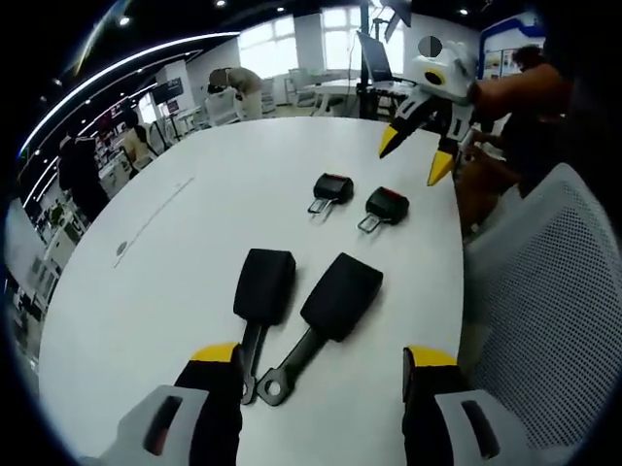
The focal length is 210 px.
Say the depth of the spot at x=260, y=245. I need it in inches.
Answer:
10.1 inches
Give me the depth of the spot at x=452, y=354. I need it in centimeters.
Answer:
15.3 centimeters
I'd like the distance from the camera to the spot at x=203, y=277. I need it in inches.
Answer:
9.1 inches
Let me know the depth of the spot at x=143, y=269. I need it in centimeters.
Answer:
24.6 centimeters
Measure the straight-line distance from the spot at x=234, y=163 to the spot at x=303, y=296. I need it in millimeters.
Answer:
364 millimeters
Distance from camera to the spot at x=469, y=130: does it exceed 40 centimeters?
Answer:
no
